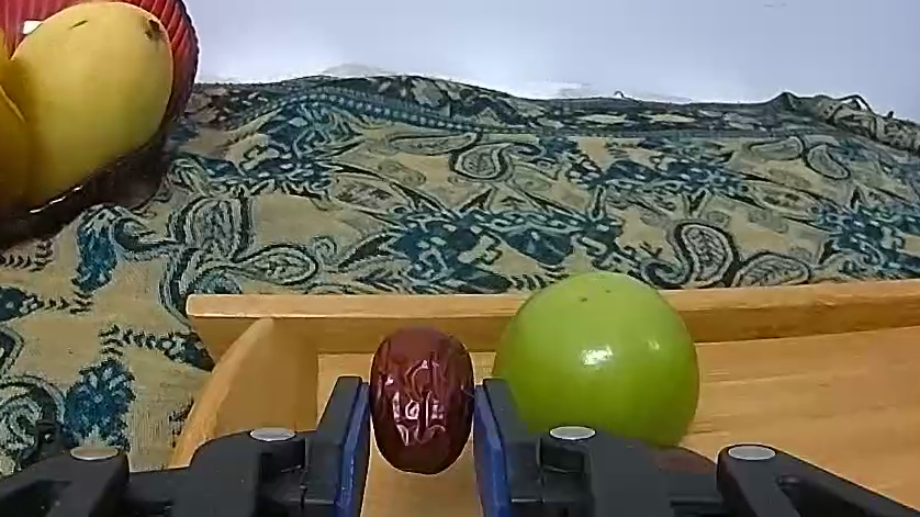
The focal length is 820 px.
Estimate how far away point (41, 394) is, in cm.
24.7
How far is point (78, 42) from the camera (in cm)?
33.9
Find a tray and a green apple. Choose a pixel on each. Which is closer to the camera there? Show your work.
Tray: pixel (842, 377), depth ≈ 26.8 cm
Green apple: pixel (597, 351), depth ≈ 20.6 cm
Depths: 20.6 < 26.8
Closer: green apple
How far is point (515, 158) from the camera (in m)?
0.45
